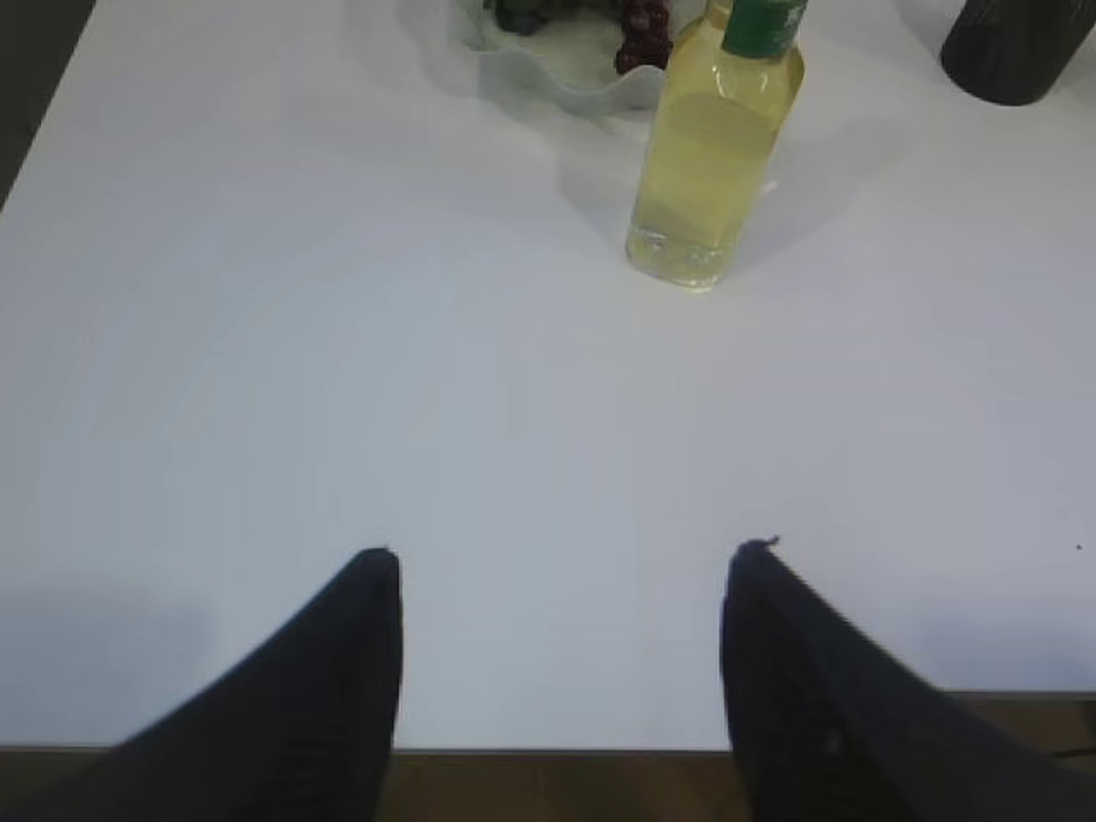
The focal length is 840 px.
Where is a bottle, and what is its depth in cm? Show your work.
Position in the image: (737, 60)
Edges: (657, 114), (771, 152)
Size in pixels = √((771 − 657)² + (152 − 114)²) = 120 px
Real size ≈ 5.6 cm
Depth = focal length × real size / size in pixels = 840 × 5.6 / 120 = 39.2 cm
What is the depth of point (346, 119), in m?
0.519
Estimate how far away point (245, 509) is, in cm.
38.2
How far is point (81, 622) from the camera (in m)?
0.351
